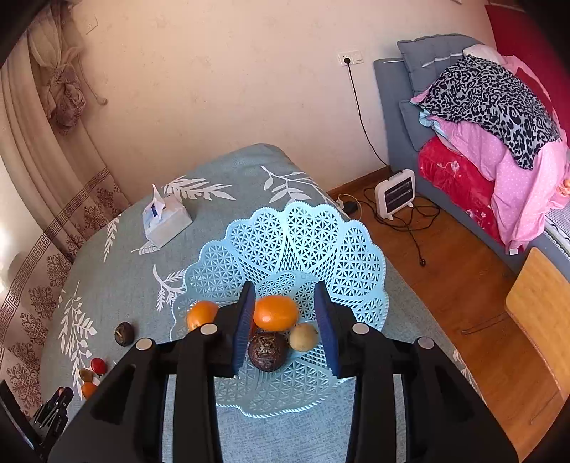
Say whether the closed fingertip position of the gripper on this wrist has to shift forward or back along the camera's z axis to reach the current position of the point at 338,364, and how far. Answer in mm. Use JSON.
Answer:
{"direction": "back", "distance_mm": 65}

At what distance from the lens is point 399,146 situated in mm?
1230

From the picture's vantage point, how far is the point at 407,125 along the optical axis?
3.436ft

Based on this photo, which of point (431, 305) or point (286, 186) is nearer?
point (286, 186)

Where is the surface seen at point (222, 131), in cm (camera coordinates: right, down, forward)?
(-31.8, -53.9, 103.9)

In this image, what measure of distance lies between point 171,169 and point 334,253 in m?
1.133

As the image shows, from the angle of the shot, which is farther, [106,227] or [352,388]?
[106,227]

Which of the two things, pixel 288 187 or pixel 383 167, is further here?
pixel 383 167

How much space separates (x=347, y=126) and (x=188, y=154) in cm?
95.4

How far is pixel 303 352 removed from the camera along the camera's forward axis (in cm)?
17.1

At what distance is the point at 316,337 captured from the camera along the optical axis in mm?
173

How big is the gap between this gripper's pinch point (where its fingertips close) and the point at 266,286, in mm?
123

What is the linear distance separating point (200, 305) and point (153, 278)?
7.50 inches

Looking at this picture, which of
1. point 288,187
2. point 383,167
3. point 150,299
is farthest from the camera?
point 383,167

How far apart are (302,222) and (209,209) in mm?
243

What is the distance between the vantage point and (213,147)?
1071 millimetres

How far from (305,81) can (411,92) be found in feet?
2.260

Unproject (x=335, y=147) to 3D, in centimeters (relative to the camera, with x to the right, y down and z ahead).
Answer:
(33.4, -54.0, 128.1)

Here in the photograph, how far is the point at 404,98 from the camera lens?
101.9cm

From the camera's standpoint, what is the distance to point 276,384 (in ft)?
0.509

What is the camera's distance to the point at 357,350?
69 mm

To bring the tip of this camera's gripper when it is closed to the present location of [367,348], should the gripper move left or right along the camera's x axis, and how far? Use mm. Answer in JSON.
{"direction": "right", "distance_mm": 29}

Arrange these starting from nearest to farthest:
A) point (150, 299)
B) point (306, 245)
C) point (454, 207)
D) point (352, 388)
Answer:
point (352, 388)
point (306, 245)
point (150, 299)
point (454, 207)

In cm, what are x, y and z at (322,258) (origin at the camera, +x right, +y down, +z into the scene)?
(4.3, 2.6, 23.2)

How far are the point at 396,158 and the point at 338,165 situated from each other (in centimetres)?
44.4

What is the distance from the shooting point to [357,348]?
6.9 cm

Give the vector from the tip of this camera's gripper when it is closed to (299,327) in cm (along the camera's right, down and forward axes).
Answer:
(1.3, 4.6, 4.9)
